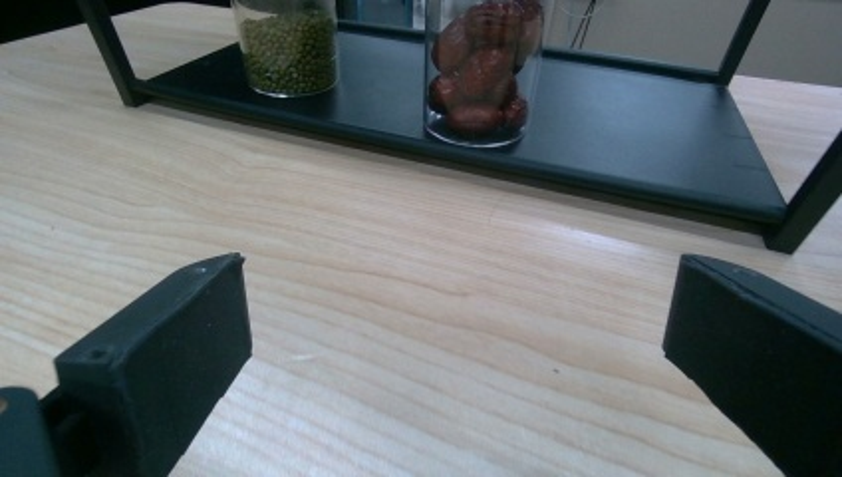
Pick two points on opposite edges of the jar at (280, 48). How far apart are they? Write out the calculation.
Physical span ≈ 6.1 cm
Edges: (241, 48), (336, 48)
Span in pixels = 336 - 241 = 95 px
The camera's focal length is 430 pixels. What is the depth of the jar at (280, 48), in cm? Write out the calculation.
Distance from the camera = focal length · physical span / span in pixels = 430 · 6.1 / 95 = 27.6 cm
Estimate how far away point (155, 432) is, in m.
0.06
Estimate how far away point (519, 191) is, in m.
0.23
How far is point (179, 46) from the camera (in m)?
0.39
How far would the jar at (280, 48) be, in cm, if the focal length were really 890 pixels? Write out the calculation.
Distance from the camera = focal length · physical span / span in pixels = 890 · 6.1 / 95 = 57.1 cm
